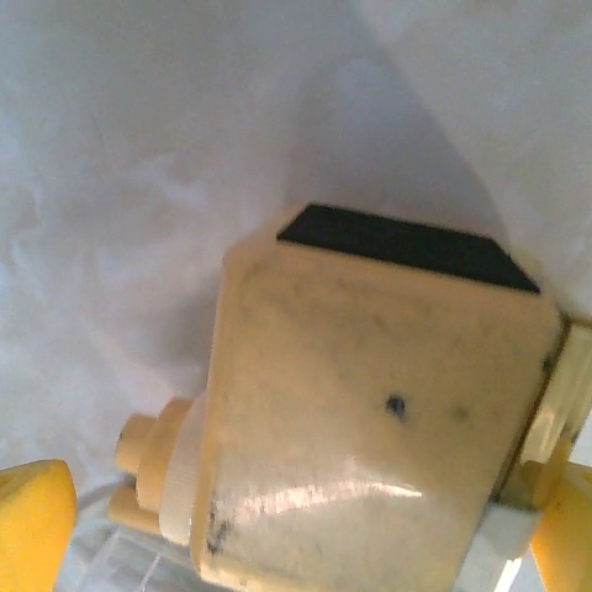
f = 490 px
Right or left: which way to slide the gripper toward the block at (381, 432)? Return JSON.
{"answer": "right"}
